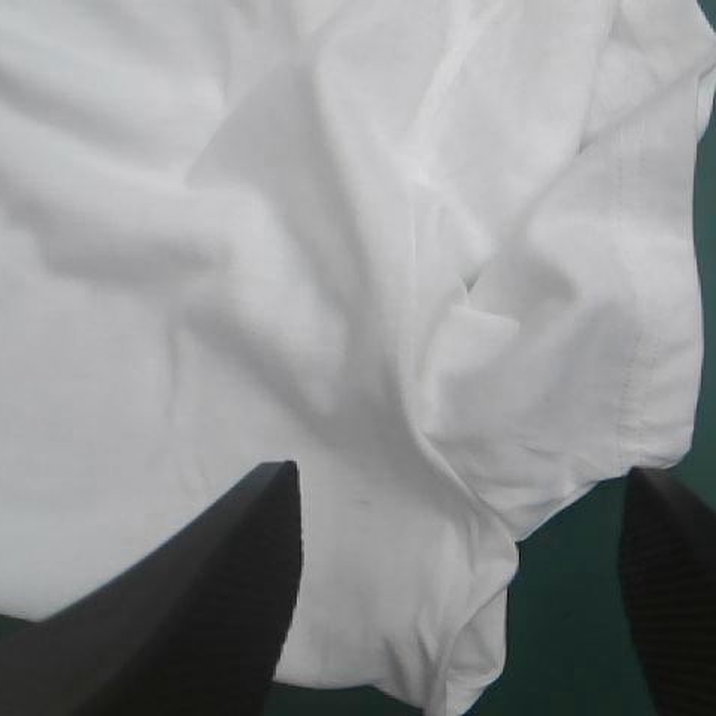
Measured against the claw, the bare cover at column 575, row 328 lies right.
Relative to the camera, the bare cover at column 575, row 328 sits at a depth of 22.6 centimeters.
